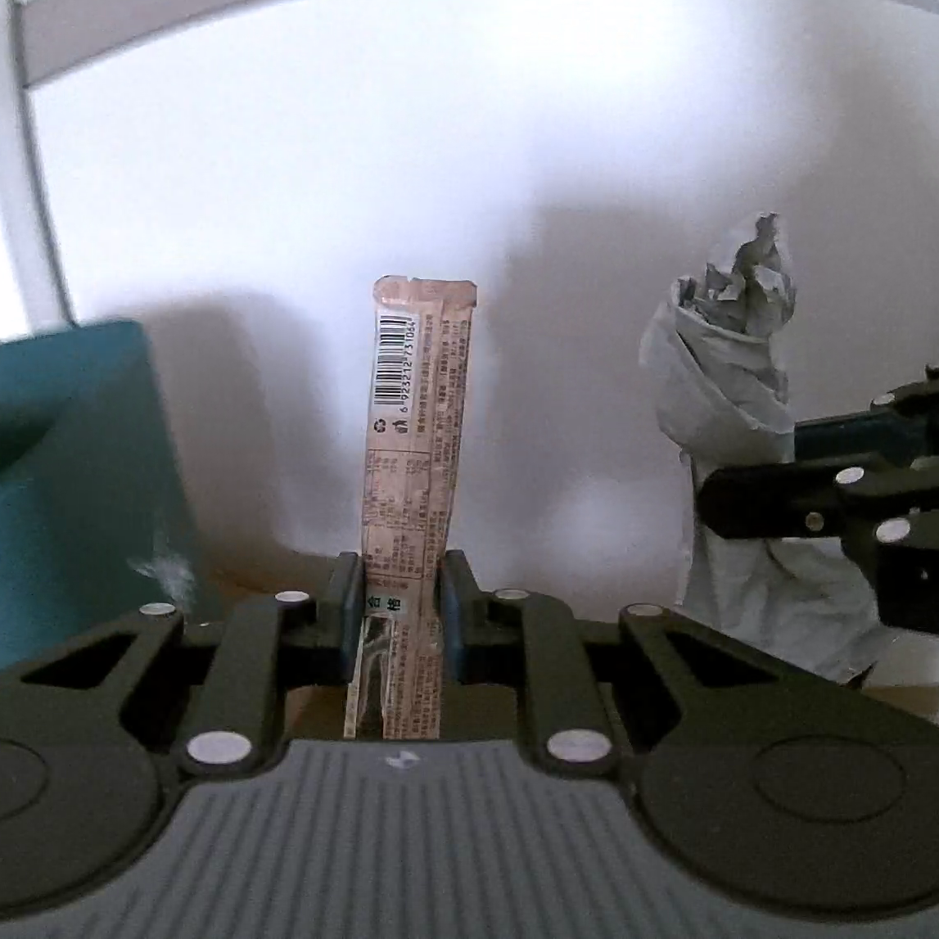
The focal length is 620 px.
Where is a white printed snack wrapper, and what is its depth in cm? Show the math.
Position in the image: (422, 319)
Edge pixels: (362, 506), (450, 512)
Span in the image = sqrt((450 - 362)^2 + (512 - 506)^2) = 88 px
Physical span ≈ 1.9 cm
Depth = focal length * physical span / span in the image = 620 * 1.9 / 88 = 13.4 cm
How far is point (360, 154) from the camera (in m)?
0.511
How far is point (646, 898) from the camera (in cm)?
3.6
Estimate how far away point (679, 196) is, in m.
0.439
